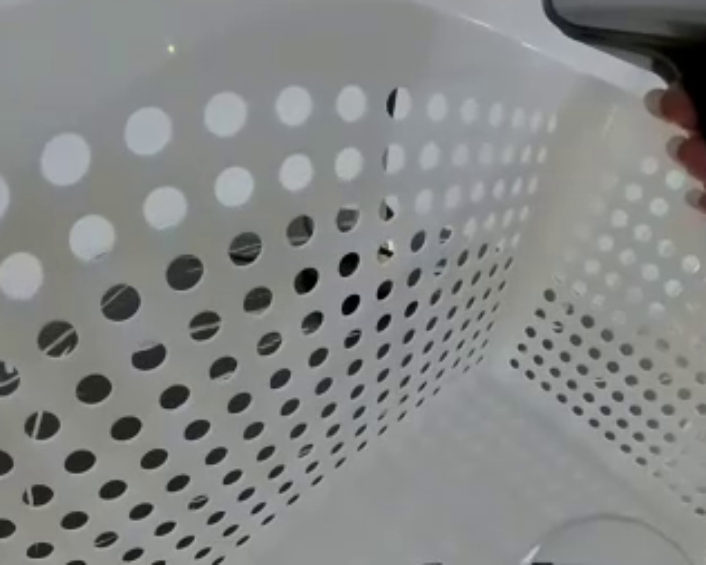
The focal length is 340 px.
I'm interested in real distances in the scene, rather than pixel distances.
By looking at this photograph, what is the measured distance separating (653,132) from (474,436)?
0.209 meters

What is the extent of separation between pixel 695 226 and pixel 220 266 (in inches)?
7.73

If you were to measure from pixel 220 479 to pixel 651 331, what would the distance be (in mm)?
220

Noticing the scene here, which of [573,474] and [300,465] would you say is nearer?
[300,465]

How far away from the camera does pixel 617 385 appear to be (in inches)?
6.15

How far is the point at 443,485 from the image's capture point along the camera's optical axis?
177 millimetres

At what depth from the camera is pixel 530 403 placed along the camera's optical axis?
0.685 ft

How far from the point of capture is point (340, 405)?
0.480ft

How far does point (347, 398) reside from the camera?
0.148m

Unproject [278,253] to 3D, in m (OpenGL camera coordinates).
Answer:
(-0.020, 0.008, -0.100)

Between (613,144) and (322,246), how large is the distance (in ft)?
0.506

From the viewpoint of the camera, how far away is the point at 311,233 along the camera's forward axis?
4.13 inches

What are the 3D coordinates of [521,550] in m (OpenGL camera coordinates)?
(0.091, -0.157, -0.139)

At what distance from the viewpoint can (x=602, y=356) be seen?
0.164 metres

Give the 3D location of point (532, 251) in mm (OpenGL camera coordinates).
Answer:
(103, 24, -187)

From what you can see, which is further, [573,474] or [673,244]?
[573,474]

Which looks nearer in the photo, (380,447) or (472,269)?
(472,269)

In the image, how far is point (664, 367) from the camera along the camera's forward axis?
5.17 inches

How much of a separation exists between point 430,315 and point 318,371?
62 millimetres

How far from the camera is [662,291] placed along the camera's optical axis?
13.1 cm

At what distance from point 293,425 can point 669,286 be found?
0.640 ft
